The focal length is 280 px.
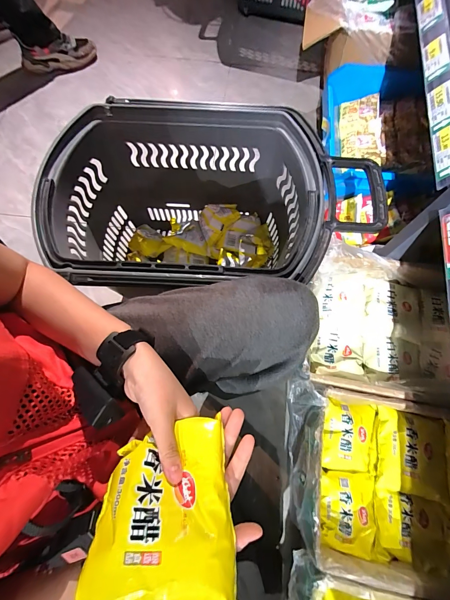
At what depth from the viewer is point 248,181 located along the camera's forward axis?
676mm

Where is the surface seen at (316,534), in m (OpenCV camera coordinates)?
(0.145, 0.372, 0.446)

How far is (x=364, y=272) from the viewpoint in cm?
61.1

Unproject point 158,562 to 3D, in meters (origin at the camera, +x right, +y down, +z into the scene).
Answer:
(-0.048, 0.192, 0.205)

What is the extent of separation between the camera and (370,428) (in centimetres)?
54.6

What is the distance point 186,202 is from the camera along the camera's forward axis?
75.6cm

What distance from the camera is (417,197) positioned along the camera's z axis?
0.695m

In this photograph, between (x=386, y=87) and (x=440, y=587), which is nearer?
(x=440, y=587)

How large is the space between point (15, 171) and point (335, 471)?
126.2 cm

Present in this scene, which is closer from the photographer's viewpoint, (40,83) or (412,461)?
(412,461)

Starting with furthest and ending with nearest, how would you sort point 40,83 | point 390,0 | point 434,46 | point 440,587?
point 40,83
point 390,0
point 434,46
point 440,587

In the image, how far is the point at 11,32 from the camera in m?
1.001

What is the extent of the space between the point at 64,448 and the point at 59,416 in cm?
3.3

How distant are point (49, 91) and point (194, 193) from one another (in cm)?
77.5

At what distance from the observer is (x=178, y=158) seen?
0.626 m

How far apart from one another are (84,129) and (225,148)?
276 mm

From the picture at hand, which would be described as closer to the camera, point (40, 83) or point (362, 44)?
point (362, 44)

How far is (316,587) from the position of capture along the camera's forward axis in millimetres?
416

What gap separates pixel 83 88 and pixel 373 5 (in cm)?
98.3

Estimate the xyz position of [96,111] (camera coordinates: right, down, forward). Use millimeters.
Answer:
(-246, -359, 535)

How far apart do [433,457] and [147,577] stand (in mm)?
530

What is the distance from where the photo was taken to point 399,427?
1.693 ft

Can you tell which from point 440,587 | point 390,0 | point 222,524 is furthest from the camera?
point 390,0
